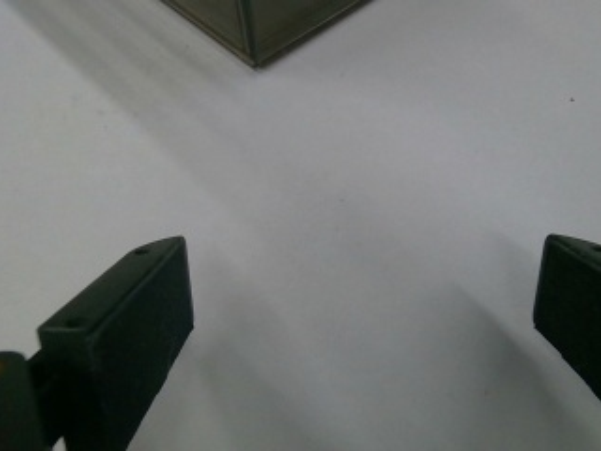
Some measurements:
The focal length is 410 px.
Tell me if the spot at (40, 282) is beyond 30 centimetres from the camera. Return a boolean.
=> False
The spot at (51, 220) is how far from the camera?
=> 12.9 centimetres
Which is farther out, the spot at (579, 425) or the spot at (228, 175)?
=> The spot at (228, 175)
